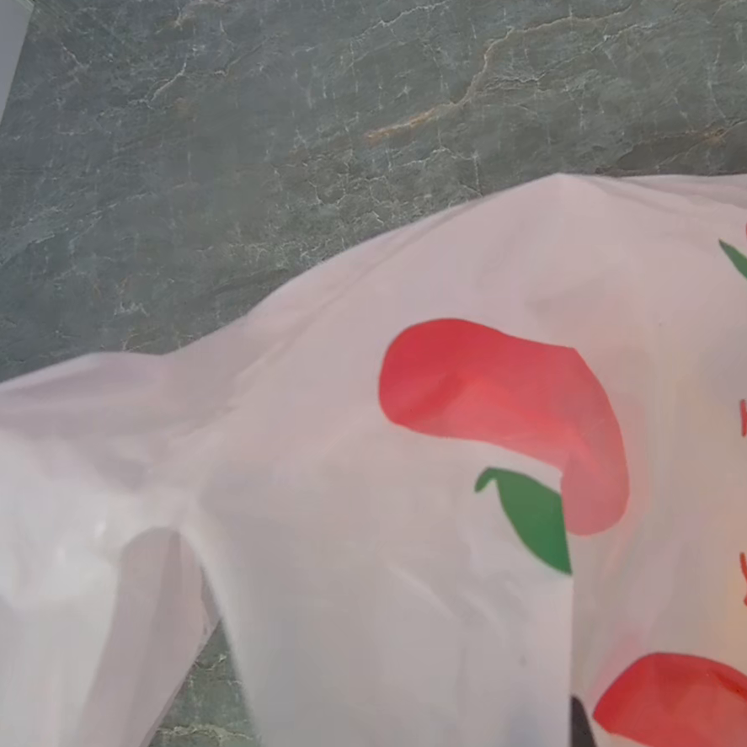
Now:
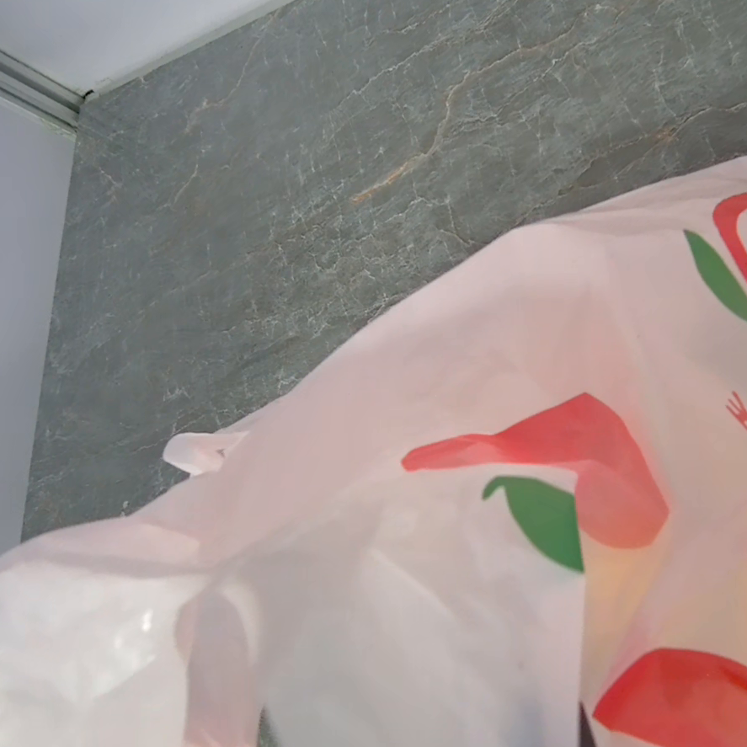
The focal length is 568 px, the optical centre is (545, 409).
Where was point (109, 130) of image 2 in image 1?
[77, 4]
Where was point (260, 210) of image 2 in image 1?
[257, 127]
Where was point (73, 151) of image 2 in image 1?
[29, 18]
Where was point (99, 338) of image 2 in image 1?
[39, 233]
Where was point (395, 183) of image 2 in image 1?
[418, 127]
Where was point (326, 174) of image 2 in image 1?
[339, 103]
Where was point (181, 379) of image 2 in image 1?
[139, 294]
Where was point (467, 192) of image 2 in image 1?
[497, 152]
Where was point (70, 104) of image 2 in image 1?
out of view
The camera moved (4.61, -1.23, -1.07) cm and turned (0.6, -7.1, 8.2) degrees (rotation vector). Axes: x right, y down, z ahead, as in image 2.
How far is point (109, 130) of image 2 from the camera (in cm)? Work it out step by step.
In image 1: (77, 4)
Lens distortion: small, but non-square pixels can throw off triangulation
Depth by eye ≈ 59.2 cm
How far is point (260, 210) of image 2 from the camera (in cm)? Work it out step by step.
In image 1: (257, 127)
Lens distortion: small, but non-square pixels can throw off triangulation
Depth by eye ≈ 47.2 cm
